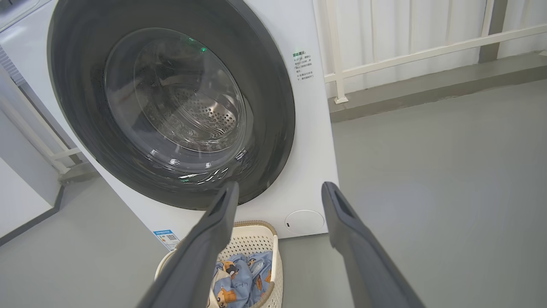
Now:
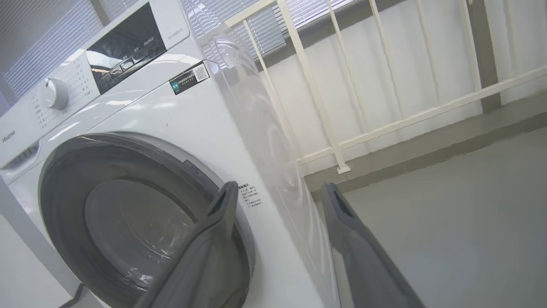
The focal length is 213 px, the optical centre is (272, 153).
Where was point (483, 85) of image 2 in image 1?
[489, 32]
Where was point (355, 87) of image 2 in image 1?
[372, 11]
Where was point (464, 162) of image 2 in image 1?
[453, 103]
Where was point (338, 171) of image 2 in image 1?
[336, 101]
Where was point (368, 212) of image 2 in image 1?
[362, 137]
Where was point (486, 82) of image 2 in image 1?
[493, 29]
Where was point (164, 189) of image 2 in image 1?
[213, 46]
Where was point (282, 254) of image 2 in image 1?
[318, 134]
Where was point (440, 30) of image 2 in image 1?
out of view
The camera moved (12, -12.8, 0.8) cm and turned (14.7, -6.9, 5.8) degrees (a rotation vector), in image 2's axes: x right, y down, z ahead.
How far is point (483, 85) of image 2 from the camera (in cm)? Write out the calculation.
In image 1: (489, 32)
Lens distortion: too large to triangulate
Estimated depth ~ 97.4 cm
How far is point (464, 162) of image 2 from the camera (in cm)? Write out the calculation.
In image 1: (453, 103)
Lens distortion: too large to triangulate
Estimated depth ~ 91.1 cm
